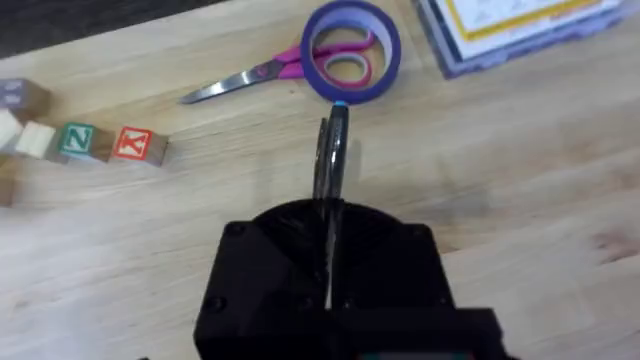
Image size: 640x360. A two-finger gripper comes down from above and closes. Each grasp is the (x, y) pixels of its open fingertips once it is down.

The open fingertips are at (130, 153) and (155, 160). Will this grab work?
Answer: No

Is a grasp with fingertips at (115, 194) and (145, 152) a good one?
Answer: No

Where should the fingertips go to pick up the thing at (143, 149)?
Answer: [[141, 175], [167, 132]]

